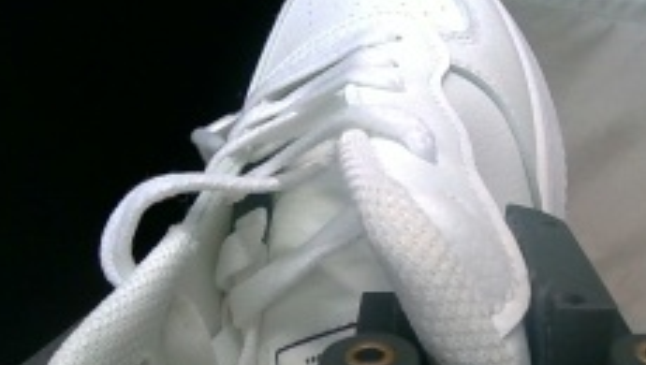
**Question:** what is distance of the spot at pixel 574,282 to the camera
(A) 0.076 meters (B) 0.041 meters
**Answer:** A

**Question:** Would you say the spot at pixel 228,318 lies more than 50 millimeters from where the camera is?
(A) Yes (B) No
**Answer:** A

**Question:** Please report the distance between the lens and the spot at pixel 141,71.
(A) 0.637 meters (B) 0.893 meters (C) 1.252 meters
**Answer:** B

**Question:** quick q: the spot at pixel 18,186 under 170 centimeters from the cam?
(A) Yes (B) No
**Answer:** A

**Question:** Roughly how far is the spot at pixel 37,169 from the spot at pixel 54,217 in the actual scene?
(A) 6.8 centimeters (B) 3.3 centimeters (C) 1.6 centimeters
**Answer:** A

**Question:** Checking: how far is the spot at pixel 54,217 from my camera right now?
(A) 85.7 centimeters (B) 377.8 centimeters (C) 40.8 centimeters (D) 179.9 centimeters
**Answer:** A

